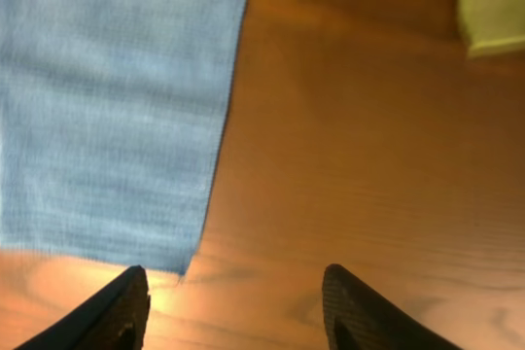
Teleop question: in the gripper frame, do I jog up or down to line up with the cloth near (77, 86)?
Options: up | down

up

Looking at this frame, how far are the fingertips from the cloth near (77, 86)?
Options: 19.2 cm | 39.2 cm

19.2 cm

